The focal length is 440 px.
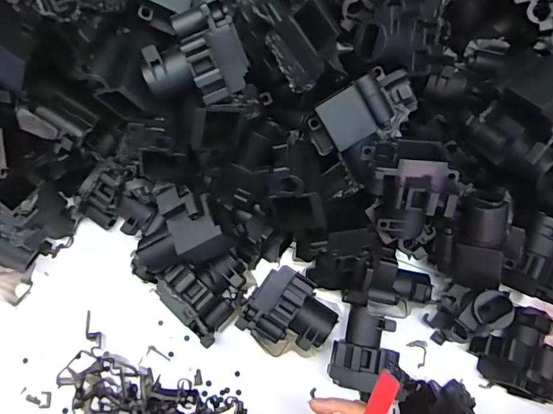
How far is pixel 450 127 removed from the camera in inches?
14.55

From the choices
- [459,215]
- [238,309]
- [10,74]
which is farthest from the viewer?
[238,309]

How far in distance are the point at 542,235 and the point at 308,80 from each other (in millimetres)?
233

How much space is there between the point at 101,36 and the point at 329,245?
0.225 m

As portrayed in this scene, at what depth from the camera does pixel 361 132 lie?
0.321 metres

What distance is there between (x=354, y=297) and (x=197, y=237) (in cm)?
13.3

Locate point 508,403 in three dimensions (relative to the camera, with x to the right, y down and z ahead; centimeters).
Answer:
(20.6, 17.4, 38.7)

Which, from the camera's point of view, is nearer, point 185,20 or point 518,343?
point 185,20

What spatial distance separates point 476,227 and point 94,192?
31.3 centimetres

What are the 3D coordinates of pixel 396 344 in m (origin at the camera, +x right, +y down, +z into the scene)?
(0.109, 0.124, 0.396)

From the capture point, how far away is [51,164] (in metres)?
0.375

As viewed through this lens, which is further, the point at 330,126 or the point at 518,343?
the point at 518,343

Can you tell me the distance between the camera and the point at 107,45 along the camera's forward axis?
12.36 inches

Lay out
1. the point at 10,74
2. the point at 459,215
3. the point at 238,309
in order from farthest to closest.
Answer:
the point at 238,309 → the point at 459,215 → the point at 10,74

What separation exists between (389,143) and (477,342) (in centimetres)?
19.4

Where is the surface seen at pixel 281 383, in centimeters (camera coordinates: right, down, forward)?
(0.5, 15.7, 39.1)

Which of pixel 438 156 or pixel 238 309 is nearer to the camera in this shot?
pixel 438 156

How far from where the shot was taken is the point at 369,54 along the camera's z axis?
320 millimetres

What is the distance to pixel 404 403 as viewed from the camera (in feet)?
1.220

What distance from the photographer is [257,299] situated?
0.371m

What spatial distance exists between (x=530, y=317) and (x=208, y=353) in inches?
10.82

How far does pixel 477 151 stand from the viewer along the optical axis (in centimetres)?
35.7

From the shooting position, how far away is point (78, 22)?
0.955ft
